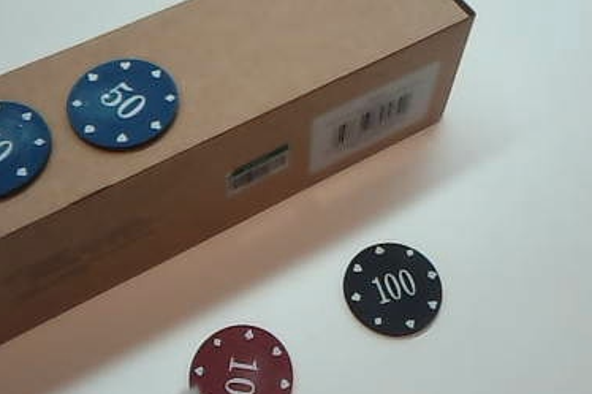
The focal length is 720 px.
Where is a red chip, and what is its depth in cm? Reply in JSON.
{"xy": [241, 367], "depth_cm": 26.8}
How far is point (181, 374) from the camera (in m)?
0.269
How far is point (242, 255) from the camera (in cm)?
29.4
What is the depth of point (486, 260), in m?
0.292
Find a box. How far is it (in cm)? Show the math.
Position in the image: (318, 59)
Endpoints: (27, 65), (134, 274)
Apparent size = √((134 - 27)² + (274 - 65)²) = 235 px
True size ≈ 9.0 cm
Depth = focal length × true size / apparent size = 720 × 9.0 / 235 = 27.6 cm
